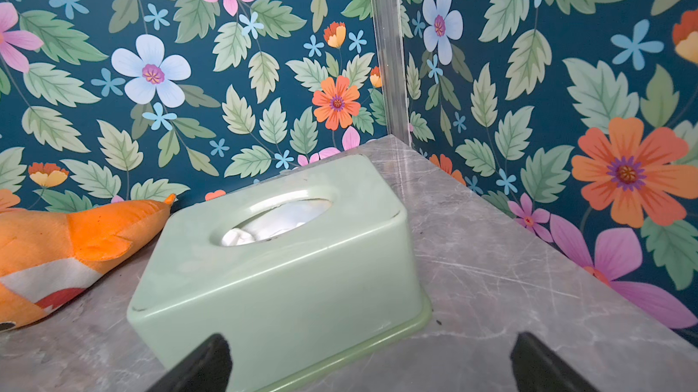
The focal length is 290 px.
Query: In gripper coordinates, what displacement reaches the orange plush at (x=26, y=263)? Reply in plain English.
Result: The hand-frame displacement from the fingertips to the orange plush at (x=26, y=263) is 12.0 inches left, 3.5 inches down and 5.5 inches forward.
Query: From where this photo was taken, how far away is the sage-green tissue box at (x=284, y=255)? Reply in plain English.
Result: The camera is separated from the sage-green tissue box by 6.8 inches.
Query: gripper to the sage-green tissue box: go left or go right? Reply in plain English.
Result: To bring the tool in line with the sage-green tissue box, nudge it left.
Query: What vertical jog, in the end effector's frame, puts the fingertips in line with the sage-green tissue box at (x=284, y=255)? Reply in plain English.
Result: In the end effector's frame, the vertical correction needed to align with the sage-green tissue box at (x=284, y=255) is 1.0 inches down.
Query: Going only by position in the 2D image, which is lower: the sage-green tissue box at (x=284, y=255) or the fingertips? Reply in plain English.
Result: The fingertips are lower in the 2D image.
